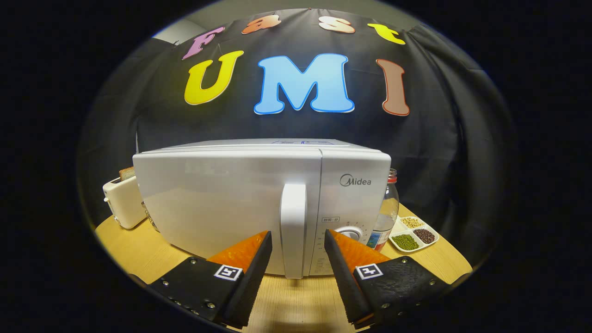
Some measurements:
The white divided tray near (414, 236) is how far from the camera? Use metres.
0.262

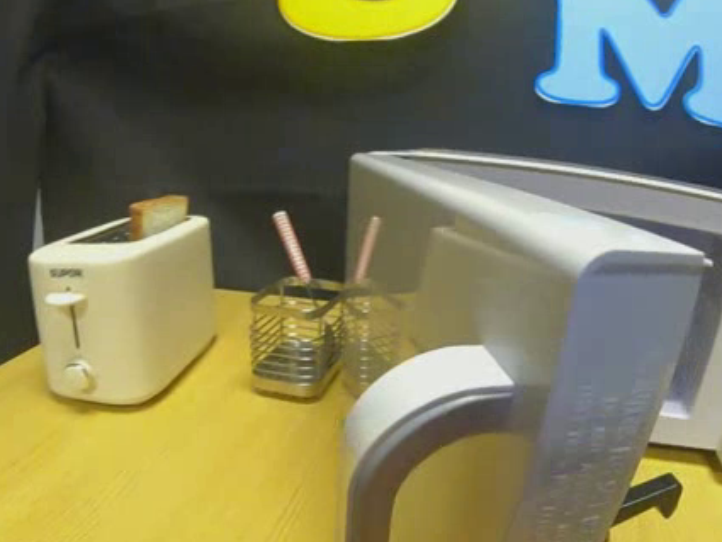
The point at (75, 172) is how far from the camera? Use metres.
0.905

